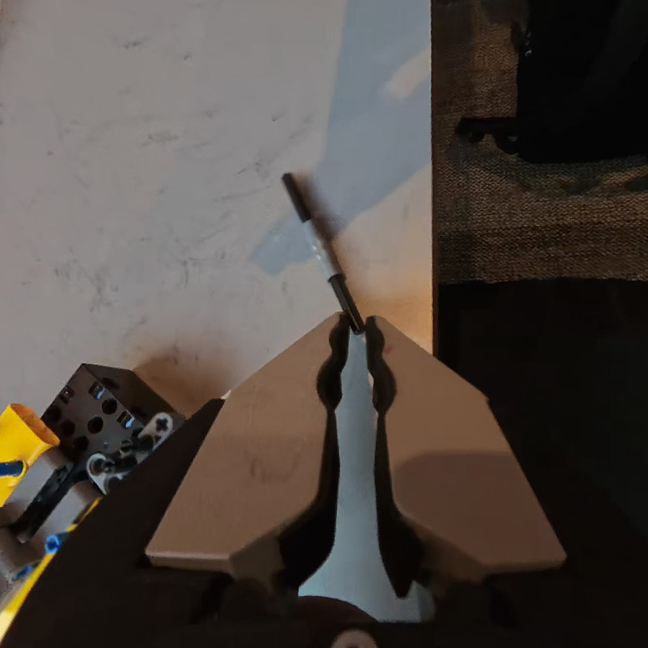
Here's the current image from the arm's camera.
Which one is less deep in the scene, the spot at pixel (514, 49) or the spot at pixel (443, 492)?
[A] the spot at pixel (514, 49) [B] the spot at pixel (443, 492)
[B] the spot at pixel (443, 492)

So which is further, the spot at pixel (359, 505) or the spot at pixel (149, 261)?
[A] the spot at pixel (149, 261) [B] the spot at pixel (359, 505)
[A] the spot at pixel (149, 261)

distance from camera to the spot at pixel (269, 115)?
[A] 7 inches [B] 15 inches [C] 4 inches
[A] 7 inches

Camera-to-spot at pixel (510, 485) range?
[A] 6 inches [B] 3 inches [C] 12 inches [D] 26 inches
[B] 3 inches

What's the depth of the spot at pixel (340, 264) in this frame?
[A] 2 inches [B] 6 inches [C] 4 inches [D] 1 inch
[B] 6 inches

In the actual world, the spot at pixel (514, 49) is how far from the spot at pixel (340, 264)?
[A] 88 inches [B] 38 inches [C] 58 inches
[B] 38 inches

